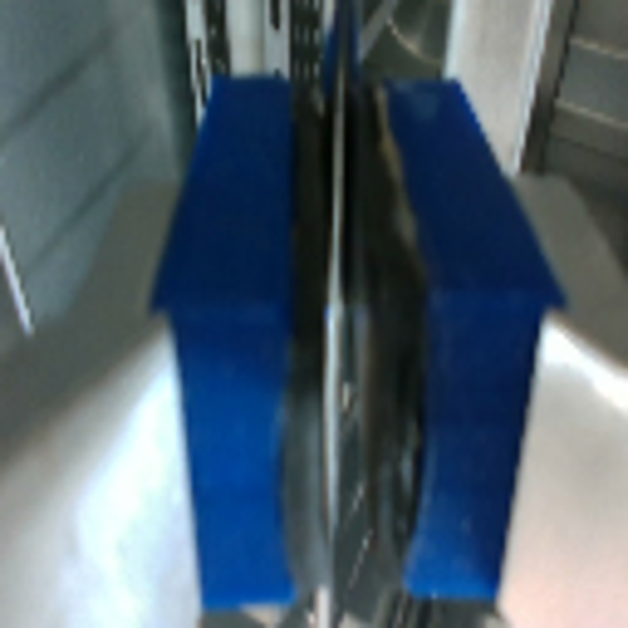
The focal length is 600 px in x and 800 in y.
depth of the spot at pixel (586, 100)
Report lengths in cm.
Roughly 27.4 centimeters.

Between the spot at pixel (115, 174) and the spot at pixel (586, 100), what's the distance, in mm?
Somewhere around 208 millimeters.

